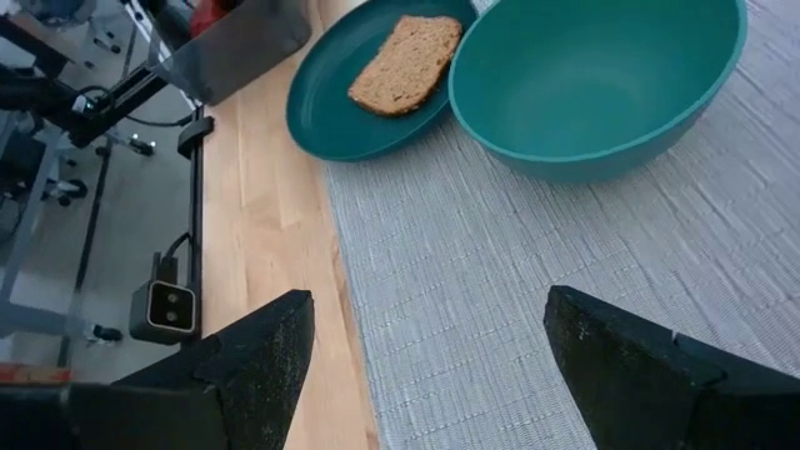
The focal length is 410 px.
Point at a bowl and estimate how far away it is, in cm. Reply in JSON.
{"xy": [588, 76], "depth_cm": 28.2}
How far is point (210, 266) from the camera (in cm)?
40.2
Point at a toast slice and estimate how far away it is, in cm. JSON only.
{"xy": [393, 86], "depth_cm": 36.5}
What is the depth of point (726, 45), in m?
0.198
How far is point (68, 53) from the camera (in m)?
3.355
